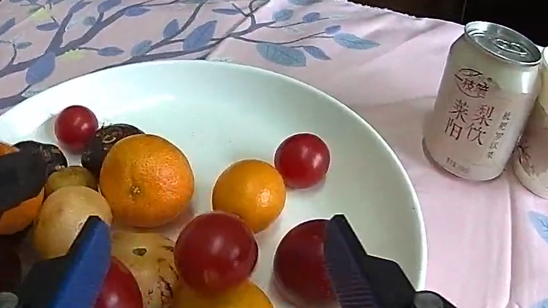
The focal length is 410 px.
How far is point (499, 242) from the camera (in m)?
0.182
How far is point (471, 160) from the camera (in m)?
0.214
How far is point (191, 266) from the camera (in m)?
0.130
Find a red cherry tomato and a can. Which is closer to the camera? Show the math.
Red cherry tomato: pixel (217, 251), depth ≈ 13.0 cm
Can: pixel (491, 79), depth ≈ 18.5 cm
Comparison: 13.0 < 18.5
Closer: red cherry tomato
